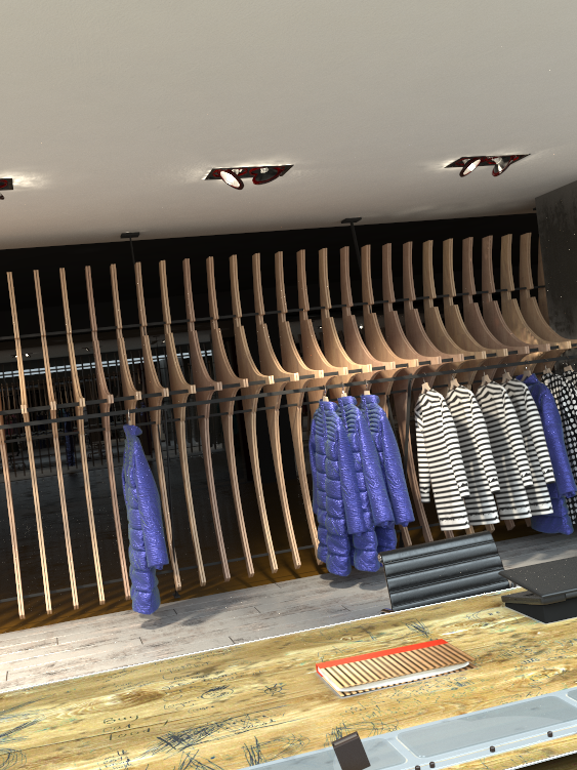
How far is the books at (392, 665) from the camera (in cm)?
233.9
